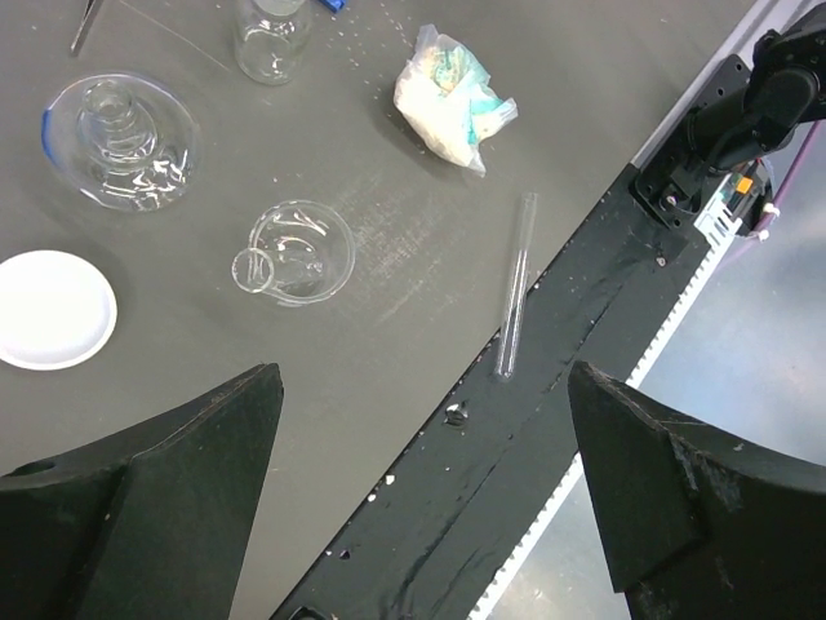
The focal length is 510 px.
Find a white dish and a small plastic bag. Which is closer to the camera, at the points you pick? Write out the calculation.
White dish: at (58, 309), depth ~ 28.0 cm
Small plastic bag: at (445, 100), depth ~ 34.8 cm
Comparison: 28.0 < 34.8
Closer to the camera: white dish
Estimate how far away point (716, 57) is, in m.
0.493
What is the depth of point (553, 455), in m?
0.393
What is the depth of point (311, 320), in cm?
34.4
